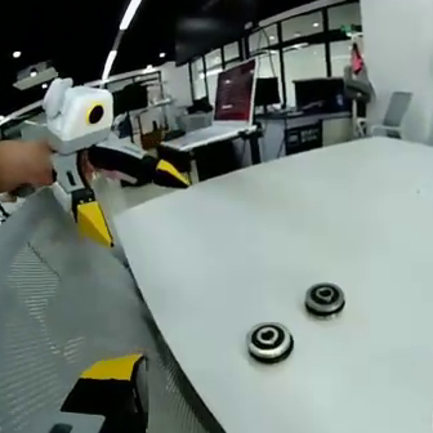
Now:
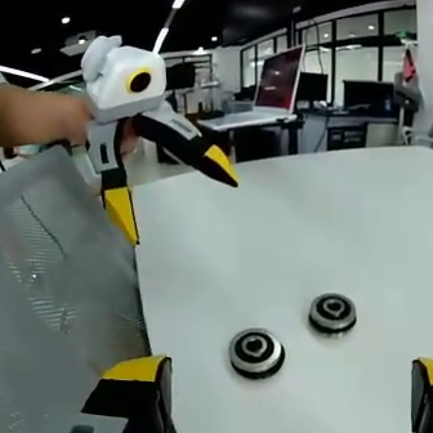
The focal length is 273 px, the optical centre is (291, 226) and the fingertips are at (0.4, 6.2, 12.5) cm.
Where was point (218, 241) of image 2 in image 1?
[207, 252]
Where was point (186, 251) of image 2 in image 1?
[181, 265]
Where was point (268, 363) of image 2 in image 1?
[281, 349]
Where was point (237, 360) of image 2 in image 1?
[254, 349]
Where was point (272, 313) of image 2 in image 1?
[272, 305]
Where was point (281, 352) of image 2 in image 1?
[290, 338]
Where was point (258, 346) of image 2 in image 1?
[270, 335]
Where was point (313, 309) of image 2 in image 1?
[308, 298]
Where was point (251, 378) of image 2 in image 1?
[268, 363]
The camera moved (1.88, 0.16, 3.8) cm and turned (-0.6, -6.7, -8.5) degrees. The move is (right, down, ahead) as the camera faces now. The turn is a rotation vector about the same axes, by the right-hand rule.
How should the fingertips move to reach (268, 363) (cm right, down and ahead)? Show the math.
Same point in image 1: (281, 349)
Lens distortion: large, but it mostly cancels out here
Corrected for the turn = (281, 349) rotated by (0.6, 6.7, 8.5) degrees = (295, 345)
Parallax in x = 295 - 268 = 27 px
Pixels from centre = 295 - 291 = 4 px
Depth = (focal length · move right - pixels from centre · move ahead) / parallax = (273 · 1.88 - 4 · 3.8) / 27 = (513.24 - 15.2) / 27 = 498.04 / 27 = 18.4 cm
Right of the camera ≈ -1.7 cm
Down from the camera ≈ 10.1 cm
From the fingertips = (right, down, depth) - fingertips = (-1.7, 10.1, 18.4) - (0.4, 6.2, 12.5) = (-2.1, 3.9, 5.9) cm
Between the fingers? no
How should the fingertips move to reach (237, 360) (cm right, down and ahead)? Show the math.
Same point in image 1: (254, 349)
Lens distortion: large, but it mostly cancels out here
Corrected for the turn = (254, 349) rotated by (0.6, 6.7, 8.5) degrees = (269, 340)
Parallax in x = 269 - 237 = 32 px
Pixels from centre = 269 - 291 = -22 px
Depth = (focal length · move right - pixels from centre · move ahead) / parallax = (273 · 1.88 - (-22) · 3.8) / 32 = (513.24 - (-83.6)) / 32 = 596.84 / 32 = 18.7 cm
Right of the camera ≈ -4.1 cm
Down from the camera ≈ 10.1 cm
From the fingertips = (right, down, depth) - fingertips = (-4.1, 10.1, 18.7) - (0.4, 6.2, 12.5) = (-4.5, 3.9, 6.2) cm
Between the fingers? no
